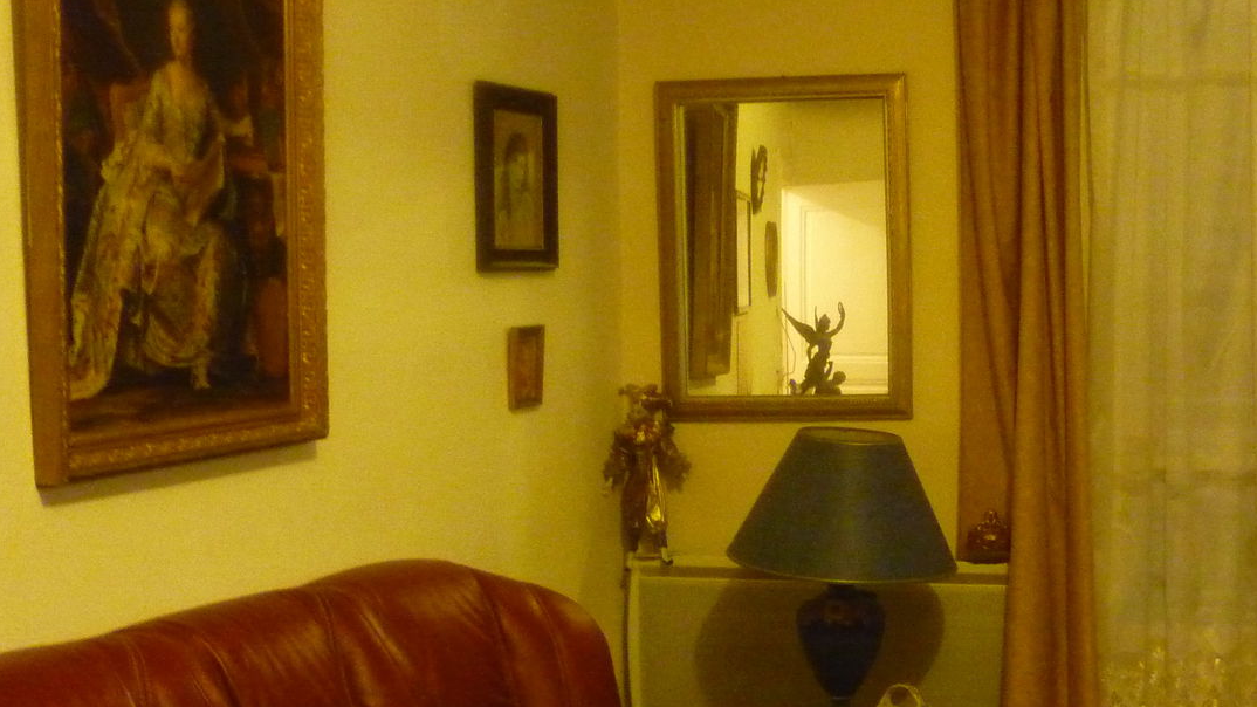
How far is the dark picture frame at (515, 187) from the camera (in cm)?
354.5
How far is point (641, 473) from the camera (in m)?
3.973
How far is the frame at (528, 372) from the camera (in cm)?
360.2
